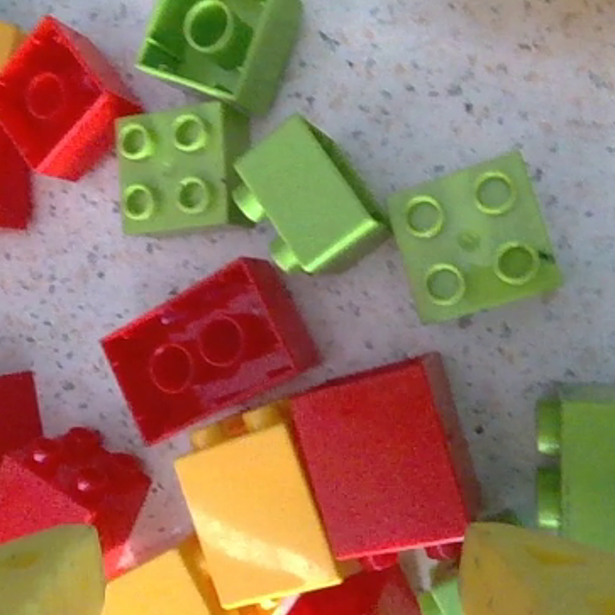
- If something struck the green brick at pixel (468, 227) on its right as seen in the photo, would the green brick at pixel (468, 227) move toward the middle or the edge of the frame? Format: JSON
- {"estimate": "the middle"}
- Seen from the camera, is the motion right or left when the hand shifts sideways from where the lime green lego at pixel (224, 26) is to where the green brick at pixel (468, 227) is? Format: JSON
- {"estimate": "right"}
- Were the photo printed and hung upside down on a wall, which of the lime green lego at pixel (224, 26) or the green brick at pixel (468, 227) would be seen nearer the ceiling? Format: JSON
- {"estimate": "the green brick"}
